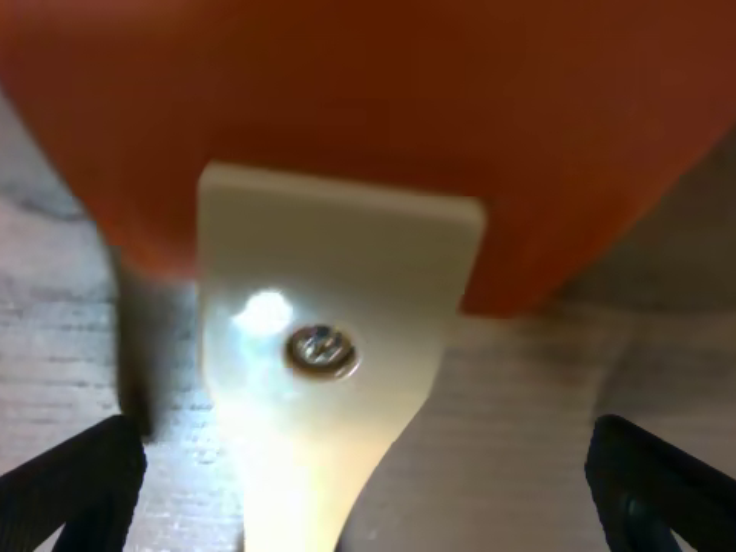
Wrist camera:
Do you think pixel x=206, y=365 or pixel x=178, y=425 is closer to the camera?
=> pixel x=206, y=365
What's the camera's distance to pixel x=595, y=376?
=> 9.7 cm
Depth estimate for the cream handle located at x=335, y=353, please.
=> 7.1 cm
Find the real distance, not the image one, between pixel x=523, y=108 and the cream handle located at x=335, y=353.
=> 4.3 cm
how far is pixel x=595, y=376 from pixel x=178, y=425 in real life
=> 8.3 cm
